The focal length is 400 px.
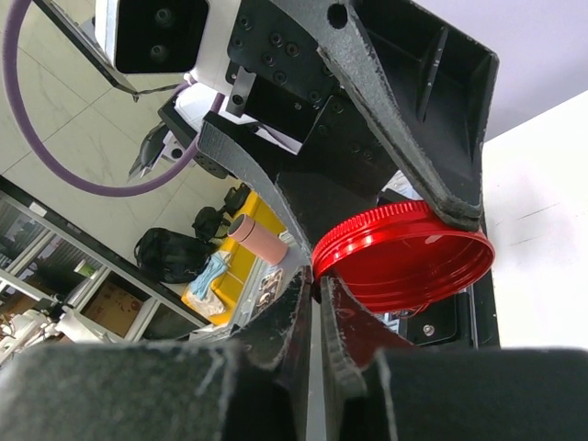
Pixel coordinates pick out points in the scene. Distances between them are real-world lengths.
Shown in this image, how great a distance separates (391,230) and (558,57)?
2.164ft

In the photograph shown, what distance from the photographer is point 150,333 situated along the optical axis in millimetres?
2877

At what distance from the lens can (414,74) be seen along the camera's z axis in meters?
0.150

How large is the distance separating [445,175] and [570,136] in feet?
1.763

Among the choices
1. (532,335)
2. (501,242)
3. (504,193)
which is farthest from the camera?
(504,193)

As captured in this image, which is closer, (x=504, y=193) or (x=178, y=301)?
(x=504, y=193)

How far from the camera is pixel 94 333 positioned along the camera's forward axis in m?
0.985

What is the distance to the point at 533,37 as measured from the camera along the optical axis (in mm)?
581

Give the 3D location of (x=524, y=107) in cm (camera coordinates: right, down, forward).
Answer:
(39.3, -19.4, 65.0)

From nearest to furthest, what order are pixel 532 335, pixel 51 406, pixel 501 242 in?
pixel 51 406 → pixel 532 335 → pixel 501 242

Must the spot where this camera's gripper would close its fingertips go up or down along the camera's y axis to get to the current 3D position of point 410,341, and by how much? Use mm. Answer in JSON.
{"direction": "down", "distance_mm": 134}

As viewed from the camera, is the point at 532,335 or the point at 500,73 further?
the point at 500,73

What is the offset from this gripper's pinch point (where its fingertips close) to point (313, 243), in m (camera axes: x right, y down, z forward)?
(0.000, -0.009, 0.021)

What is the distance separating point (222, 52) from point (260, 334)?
166 mm

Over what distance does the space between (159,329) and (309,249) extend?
300.1cm

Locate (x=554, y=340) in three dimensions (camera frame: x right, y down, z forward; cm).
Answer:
(25.3, 11.6, 36.4)

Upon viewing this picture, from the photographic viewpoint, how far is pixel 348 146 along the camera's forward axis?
20.0cm

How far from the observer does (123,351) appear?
0.035 m

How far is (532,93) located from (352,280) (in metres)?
0.648

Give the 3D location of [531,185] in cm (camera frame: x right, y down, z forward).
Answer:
(32.3, -4.8, 51.7)

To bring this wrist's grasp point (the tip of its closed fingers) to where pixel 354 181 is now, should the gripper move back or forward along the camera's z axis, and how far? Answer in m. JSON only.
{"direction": "forward", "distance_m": 0.058}

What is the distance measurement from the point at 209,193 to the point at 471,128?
3165mm

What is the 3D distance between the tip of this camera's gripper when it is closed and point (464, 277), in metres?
0.058

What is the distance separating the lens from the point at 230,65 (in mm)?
206

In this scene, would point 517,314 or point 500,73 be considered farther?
point 500,73

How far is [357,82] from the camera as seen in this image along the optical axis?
13.5cm

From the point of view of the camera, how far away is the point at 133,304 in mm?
2848
